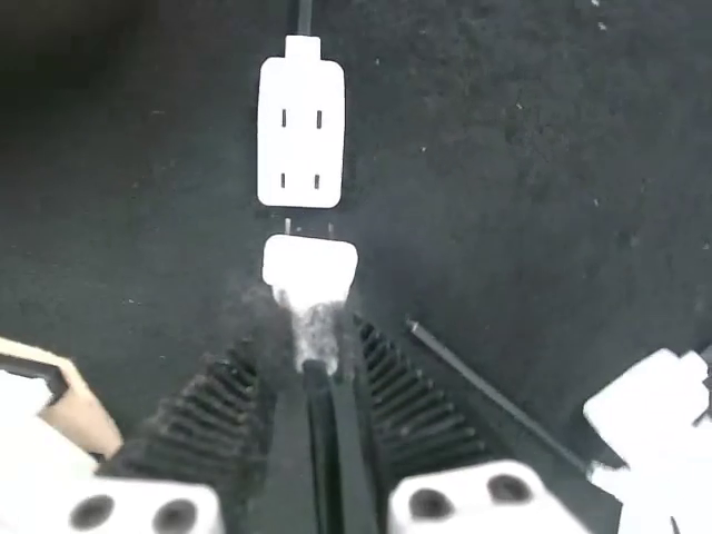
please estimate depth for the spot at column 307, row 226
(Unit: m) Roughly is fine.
The depth is 0.20 m.

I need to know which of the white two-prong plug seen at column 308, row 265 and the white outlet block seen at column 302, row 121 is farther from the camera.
The white outlet block is farther.

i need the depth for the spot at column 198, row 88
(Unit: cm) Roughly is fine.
The camera is 18 cm from the spot at column 198, row 88.

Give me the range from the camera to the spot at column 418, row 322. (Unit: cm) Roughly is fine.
Estimated at 22 cm.

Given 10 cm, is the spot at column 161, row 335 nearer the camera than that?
no

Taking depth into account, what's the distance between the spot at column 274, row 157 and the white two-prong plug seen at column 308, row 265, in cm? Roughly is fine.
About 6 cm, straight-line.

